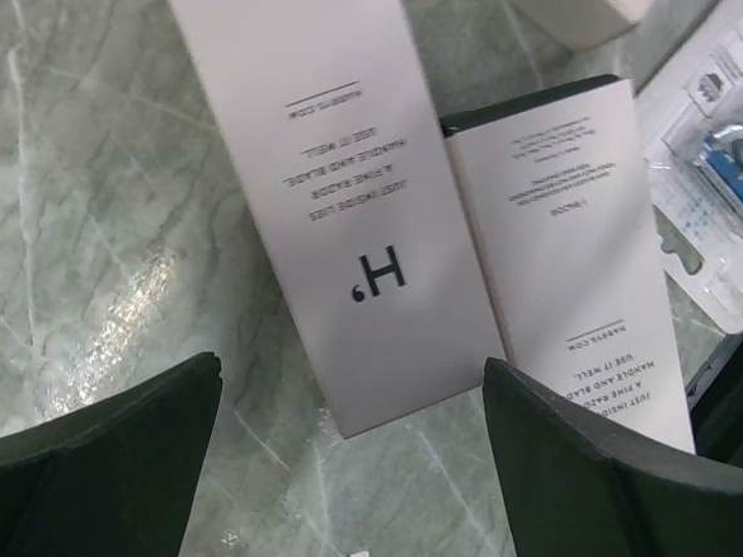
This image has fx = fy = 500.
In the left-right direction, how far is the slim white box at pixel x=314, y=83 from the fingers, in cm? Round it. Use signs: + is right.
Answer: -1
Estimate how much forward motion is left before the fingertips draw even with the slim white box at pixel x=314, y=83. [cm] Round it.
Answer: 5
